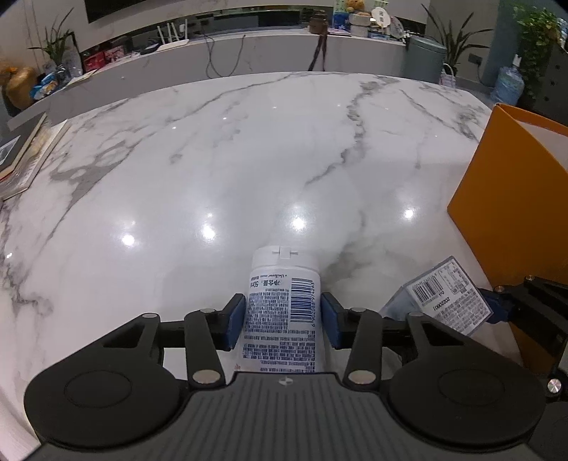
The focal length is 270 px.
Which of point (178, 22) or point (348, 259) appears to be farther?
point (178, 22)

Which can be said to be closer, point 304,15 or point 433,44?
point 433,44

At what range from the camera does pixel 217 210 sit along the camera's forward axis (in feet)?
0.73

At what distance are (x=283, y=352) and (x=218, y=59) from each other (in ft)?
5.51

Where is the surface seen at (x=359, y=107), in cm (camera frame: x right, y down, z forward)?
(11.0, -19.1, 34.8)

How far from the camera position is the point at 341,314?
114 mm

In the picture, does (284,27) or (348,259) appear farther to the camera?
(284,27)

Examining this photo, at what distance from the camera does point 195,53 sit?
1.24 meters

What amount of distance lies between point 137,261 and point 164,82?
165.8 cm

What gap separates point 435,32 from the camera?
1.32m

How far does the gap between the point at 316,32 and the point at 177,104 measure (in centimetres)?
141.4

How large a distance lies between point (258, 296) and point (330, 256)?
0.07 meters

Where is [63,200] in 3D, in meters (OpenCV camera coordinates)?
(-0.276, -0.045, 0.242)

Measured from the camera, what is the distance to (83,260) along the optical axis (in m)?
0.19

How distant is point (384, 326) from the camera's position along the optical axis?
94mm

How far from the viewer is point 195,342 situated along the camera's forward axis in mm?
78

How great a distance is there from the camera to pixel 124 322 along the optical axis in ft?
0.52

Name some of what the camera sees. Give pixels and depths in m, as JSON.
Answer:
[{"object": "white tube", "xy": [282, 309], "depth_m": 0.137}]
